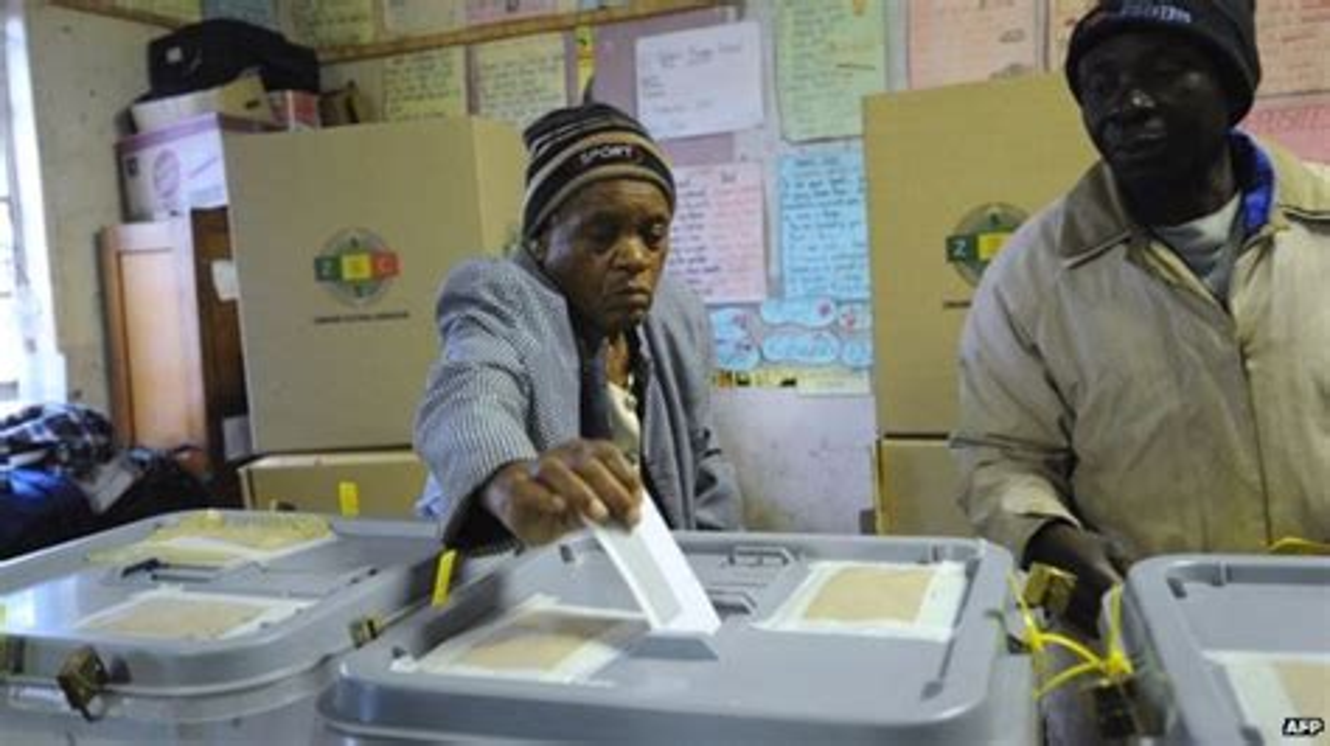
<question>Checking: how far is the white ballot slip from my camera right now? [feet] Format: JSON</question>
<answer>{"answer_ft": 4.8}</answer>
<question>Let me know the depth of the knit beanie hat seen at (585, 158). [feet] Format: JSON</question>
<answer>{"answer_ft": 6.7}</answer>
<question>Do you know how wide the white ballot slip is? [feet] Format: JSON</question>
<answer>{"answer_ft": 0.2}</answer>
